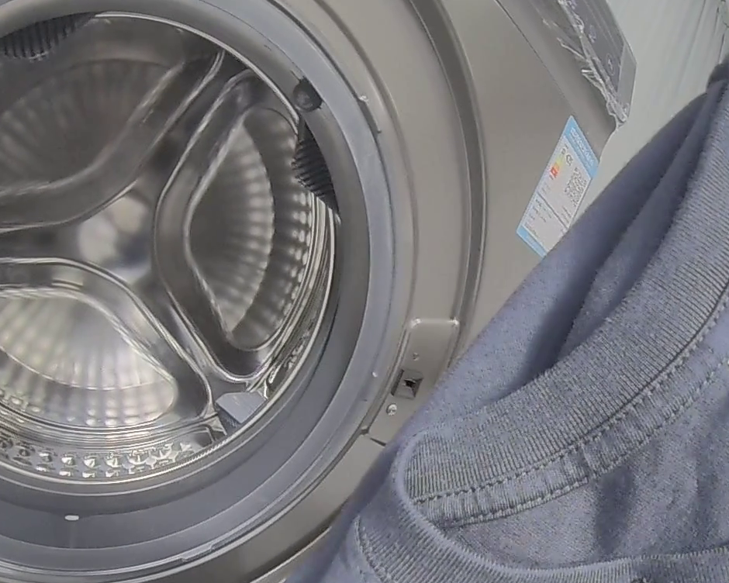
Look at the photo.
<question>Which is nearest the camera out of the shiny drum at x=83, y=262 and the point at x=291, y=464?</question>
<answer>the point at x=291, y=464</answer>
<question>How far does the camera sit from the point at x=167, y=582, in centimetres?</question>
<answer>around 21.0cm</answer>
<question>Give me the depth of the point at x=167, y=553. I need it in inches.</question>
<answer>around 8.1in</answer>
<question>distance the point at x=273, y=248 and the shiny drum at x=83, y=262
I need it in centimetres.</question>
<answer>around 23.1cm</answer>
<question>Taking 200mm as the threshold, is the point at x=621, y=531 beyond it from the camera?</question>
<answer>no</answer>
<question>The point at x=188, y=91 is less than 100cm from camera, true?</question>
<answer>yes</answer>
